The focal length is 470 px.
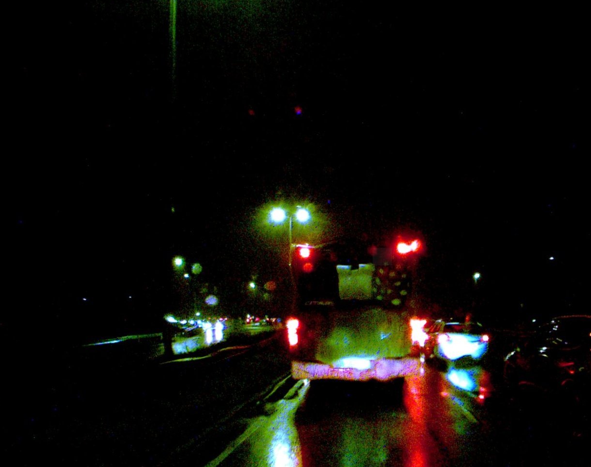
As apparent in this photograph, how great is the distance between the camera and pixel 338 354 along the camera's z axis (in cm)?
859

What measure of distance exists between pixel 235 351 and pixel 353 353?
6537 millimetres

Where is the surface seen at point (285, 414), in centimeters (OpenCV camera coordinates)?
(-19, 288, 738)

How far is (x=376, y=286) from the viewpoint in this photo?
8.72 m

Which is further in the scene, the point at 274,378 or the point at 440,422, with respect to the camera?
the point at 274,378

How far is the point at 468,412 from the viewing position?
6.86 m

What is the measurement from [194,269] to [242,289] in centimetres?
971

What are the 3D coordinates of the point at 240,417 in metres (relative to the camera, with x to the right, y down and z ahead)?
(-0.89, 2.86, 7.26)

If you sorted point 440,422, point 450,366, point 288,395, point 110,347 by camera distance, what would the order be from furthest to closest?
point 110,347, point 450,366, point 288,395, point 440,422

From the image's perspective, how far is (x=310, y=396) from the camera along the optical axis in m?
9.08

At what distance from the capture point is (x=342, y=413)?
24.9ft

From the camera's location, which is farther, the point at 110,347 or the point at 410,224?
the point at 410,224

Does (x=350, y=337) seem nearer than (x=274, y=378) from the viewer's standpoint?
Yes

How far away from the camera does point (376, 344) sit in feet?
28.0

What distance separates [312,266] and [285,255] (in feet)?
1.89

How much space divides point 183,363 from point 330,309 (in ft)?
11.2

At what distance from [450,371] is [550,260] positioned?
30811 millimetres

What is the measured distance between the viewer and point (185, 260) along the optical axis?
72.5m

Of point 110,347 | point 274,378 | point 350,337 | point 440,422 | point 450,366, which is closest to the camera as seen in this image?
point 440,422

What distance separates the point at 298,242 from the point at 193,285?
59.9 meters

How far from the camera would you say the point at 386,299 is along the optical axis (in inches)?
341

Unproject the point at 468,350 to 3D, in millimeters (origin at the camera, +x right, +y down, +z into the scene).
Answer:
(5552, 3644, 14293)

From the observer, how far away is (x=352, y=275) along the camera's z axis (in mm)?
8818
